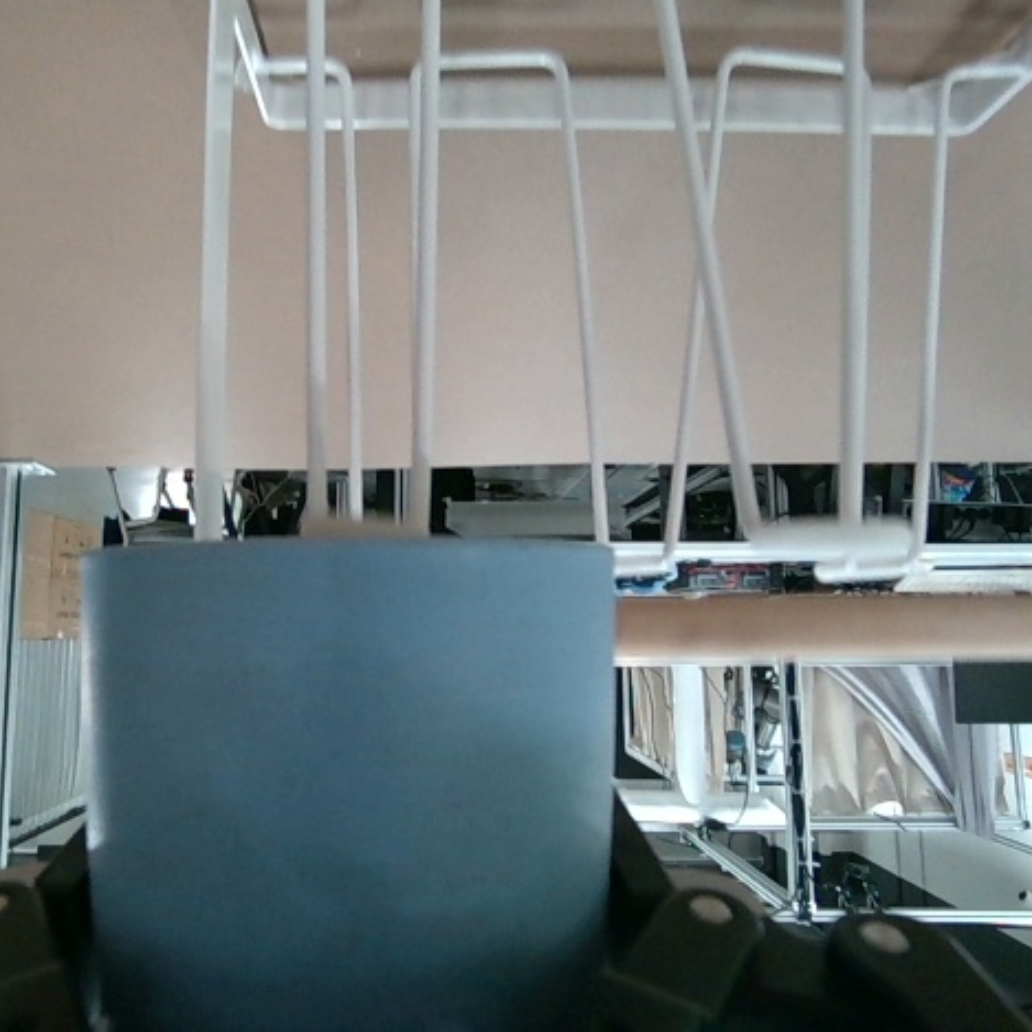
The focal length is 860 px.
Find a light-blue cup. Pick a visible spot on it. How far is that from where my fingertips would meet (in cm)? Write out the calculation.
Where the fingertips would meet: at (369, 835), depth: about 16.4 cm
Light-blue cup: at (350, 802), depth: about 9.8 cm
Forward = object depth - fingertip depth = 9.8 - 16.4 = -6.6 cm
Right of the fingertips: about 0.2 cm
Down from the fingertips: about -2.9 cm
Total distance = sqrt(forward^2 + right^2 + down^2) = sqrt((-6.6)^2 + 0.2^2 + (-2.9)^2) = 7.2 cm
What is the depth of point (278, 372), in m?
0.572
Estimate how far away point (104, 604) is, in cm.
10.6
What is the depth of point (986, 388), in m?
0.599
